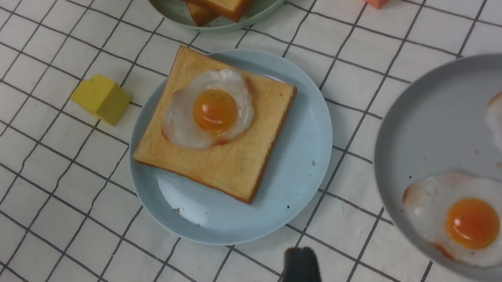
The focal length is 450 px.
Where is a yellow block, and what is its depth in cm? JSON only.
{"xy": [101, 99], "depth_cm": 44.2}
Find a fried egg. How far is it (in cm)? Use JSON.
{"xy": [208, 110], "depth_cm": 40.4}
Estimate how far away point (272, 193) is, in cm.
40.1
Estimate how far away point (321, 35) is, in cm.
44.2
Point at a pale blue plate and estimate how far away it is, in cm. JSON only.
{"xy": [303, 149], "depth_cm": 40.6}
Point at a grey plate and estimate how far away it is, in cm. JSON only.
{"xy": [427, 110], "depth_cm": 38.6}
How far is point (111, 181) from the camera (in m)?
0.450
